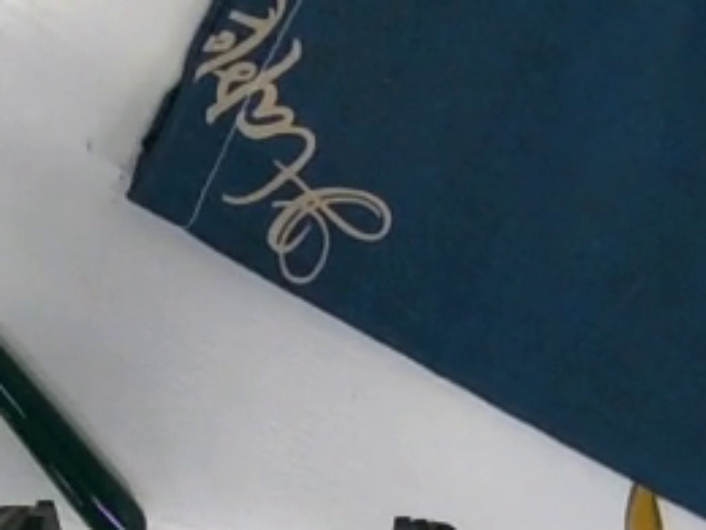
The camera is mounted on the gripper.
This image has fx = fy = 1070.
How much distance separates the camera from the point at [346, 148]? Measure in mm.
The depth is 304 mm.

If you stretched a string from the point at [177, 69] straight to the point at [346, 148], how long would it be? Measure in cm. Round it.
roughly 5 cm

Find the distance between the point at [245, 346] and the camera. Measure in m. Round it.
The point at [245, 346] sits about 0.31 m away.

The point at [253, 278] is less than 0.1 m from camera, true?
no

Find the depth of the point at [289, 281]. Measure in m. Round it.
Maybe 0.30 m.

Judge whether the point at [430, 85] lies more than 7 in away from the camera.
yes

